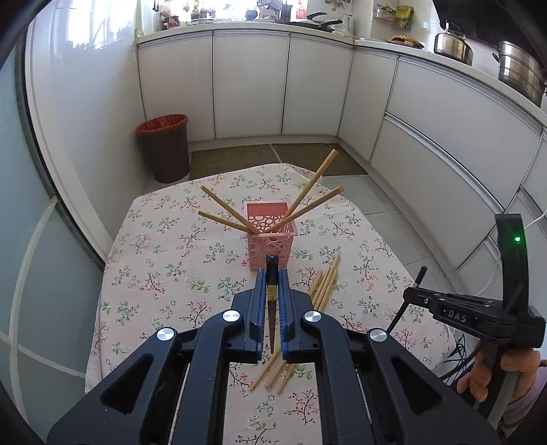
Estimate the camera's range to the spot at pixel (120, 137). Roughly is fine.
65 cm
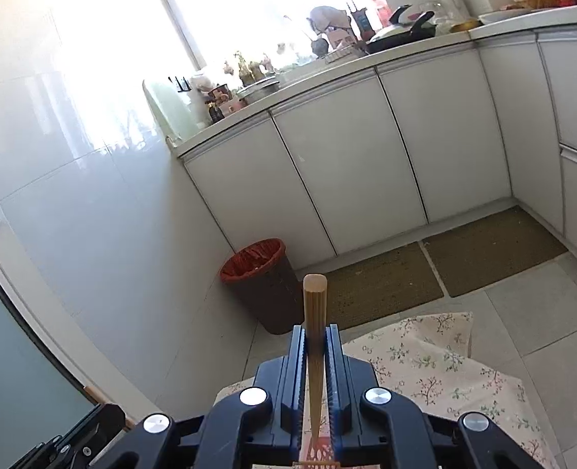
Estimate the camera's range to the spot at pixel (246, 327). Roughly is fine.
121 cm
